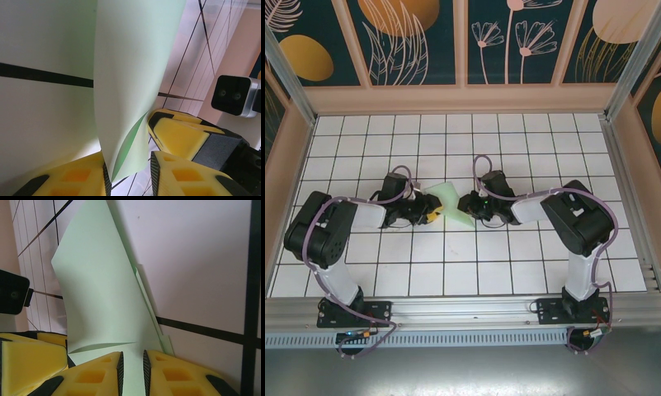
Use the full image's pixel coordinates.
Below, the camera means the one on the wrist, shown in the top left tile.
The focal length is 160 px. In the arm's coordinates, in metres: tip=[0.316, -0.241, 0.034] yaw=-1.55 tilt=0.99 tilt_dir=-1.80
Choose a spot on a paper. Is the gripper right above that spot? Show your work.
Paper: pixel (130, 81)
Where the gripper would land: (122, 151)
Error right in the image ≈ 0.018 m
Error up in the image ≈ 0.039 m
Image right, in the arm's axes = (cos(yaw), sin(yaw)) = (cos(-1.55), sin(-1.55)) = (0.021, -1.000)
Image up, in the arm's axes = (-sin(yaw), cos(yaw)) = (1.000, 0.021)
Move = error right · image right + error up · image up = 0.018 · (0.021, -1.000) + 0.039 · (1.000, 0.021) = (0.039, -0.017) m
Target = tip + move = (0.316, -0.241) + (0.039, -0.017) = (0.355, -0.258) m
Length of the move = √(0.039² + (-0.017)²) = 0.043 m
Lined up (within 0.02 m)? 0.043 ≥ 0.02, so no
